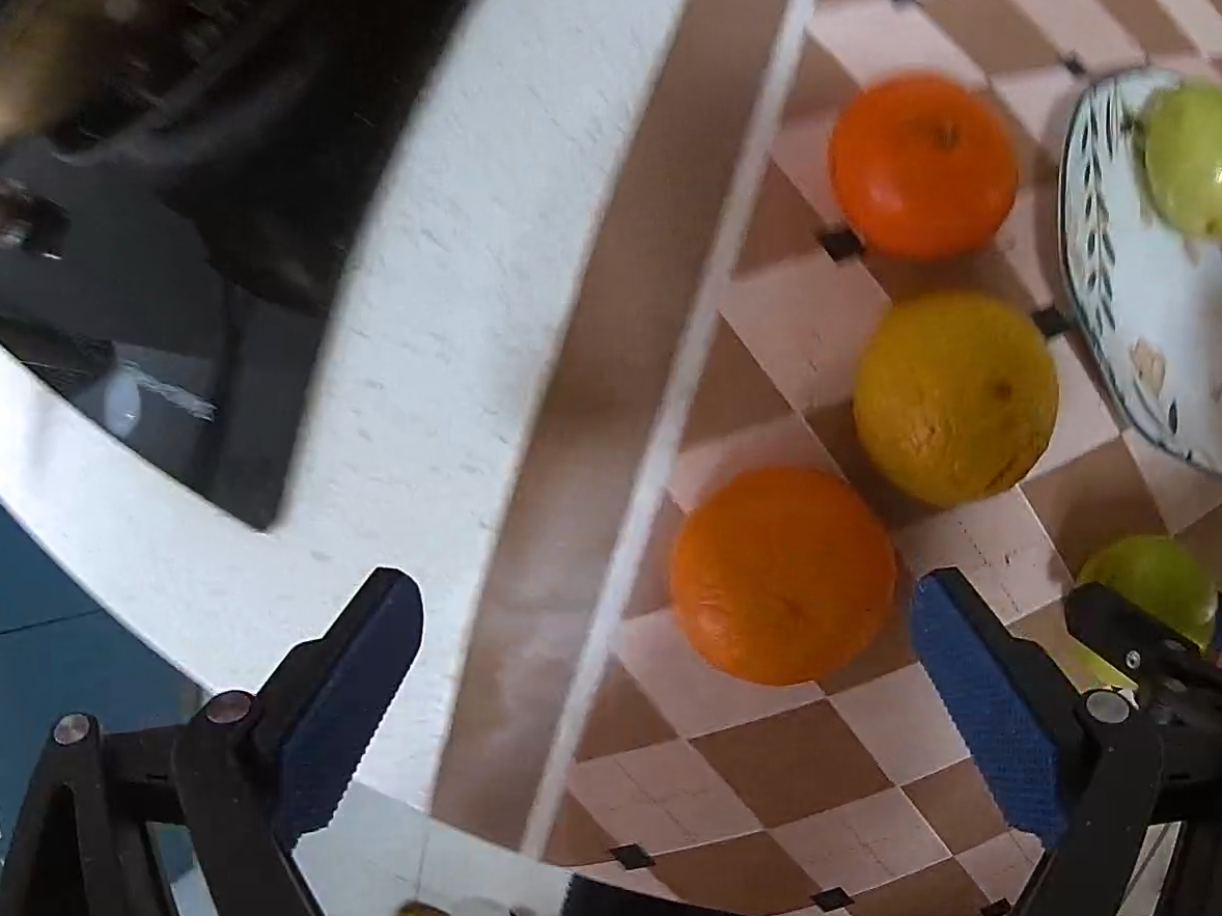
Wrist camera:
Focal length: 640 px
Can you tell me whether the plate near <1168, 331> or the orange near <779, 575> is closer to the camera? The orange is in front.
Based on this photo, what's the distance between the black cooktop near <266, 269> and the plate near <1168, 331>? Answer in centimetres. Close to 35.5 cm.
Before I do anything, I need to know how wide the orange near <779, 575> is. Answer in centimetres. I'd estimate 6.0 cm.
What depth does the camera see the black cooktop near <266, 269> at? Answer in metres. 0.217 m from the camera.
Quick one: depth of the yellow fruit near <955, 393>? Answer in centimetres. The depth is 14.4 cm.
